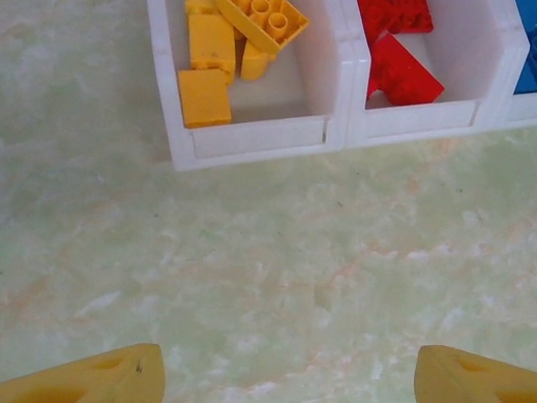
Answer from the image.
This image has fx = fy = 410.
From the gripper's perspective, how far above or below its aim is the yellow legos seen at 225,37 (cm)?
up 4.0 cm
